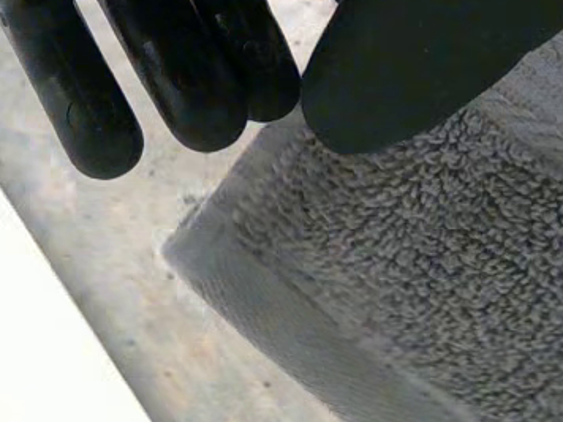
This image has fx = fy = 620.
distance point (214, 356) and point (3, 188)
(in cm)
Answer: 32.0 centimetres
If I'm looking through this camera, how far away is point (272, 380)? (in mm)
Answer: 578 millimetres
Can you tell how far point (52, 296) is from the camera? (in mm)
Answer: 638 millimetres
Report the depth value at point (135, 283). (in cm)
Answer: 64.4 centimetres
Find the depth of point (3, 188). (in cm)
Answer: 70.8 centimetres
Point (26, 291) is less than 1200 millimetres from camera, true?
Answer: yes
